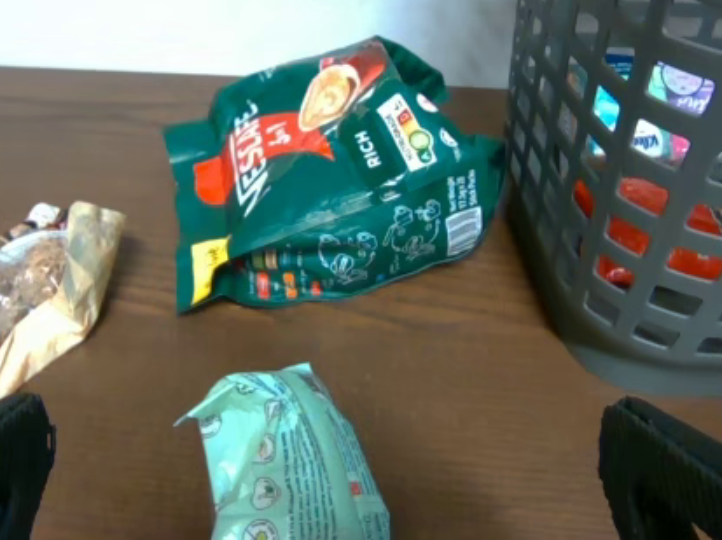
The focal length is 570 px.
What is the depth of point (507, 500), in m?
0.247
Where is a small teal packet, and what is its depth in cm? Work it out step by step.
Pixel: (294, 488)
Endpoints: (211, 487), (356, 442)
Apparent size = sqrt((356 - 211)^2 + (487 - 442)^2) = 152 px
True size: about 5.9 cm
Distance = focal length * true size / apparent size = 570 * 5.9 / 152 = 22.1 cm
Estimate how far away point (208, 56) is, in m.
0.605
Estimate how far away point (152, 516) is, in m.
0.237
